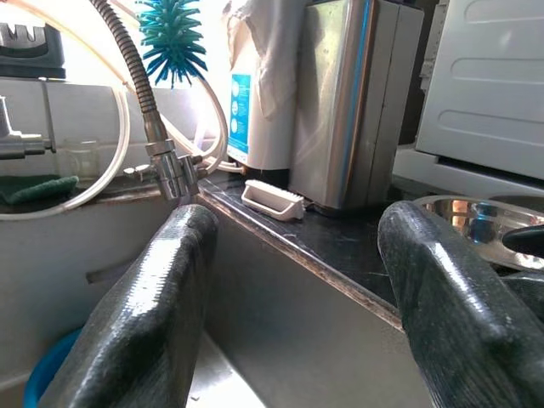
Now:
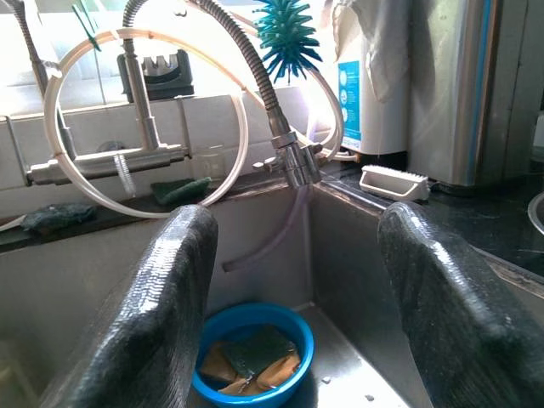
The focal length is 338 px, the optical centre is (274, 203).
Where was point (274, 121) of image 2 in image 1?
[150, 126]
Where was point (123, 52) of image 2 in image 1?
out of view
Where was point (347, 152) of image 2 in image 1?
[234, 163]
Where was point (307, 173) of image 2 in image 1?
[183, 185]
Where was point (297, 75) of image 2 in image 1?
[181, 80]
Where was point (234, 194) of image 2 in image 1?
[107, 197]
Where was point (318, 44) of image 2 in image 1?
[204, 52]
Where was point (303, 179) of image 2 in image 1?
[178, 191]
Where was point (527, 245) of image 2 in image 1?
[376, 268]
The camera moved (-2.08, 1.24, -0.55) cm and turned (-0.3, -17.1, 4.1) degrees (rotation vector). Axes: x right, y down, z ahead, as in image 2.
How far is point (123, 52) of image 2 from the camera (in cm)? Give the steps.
In image 1: out of view, so can't triangulate
Estimated depth ~ 38.7 cm
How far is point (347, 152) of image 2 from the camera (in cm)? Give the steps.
In image 1: (234, 163)
Lens distortion: small
With the camera's turn undone = (234, 163) rotated by (0.3, 17.1, -4.1) degrees = (333, 160)
Shift in x = 333 - 347 = -14 px
Pixels from centre = 333 - 274 = 59 px
Depth = (focal length * move right - pixels from centre * move ahead) / shift = (338 * (-2.08) - 59 * (-0.55)) / (-14) = (-703.04 - (-32.45)) / (-14) = -670.59 / (-14) = 47.9 cm
